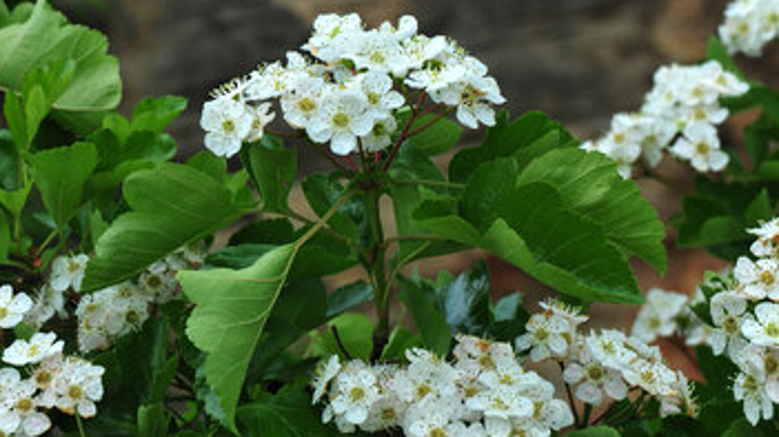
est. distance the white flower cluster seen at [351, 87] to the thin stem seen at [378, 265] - 5.1 cm
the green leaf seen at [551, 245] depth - 38.1 cm
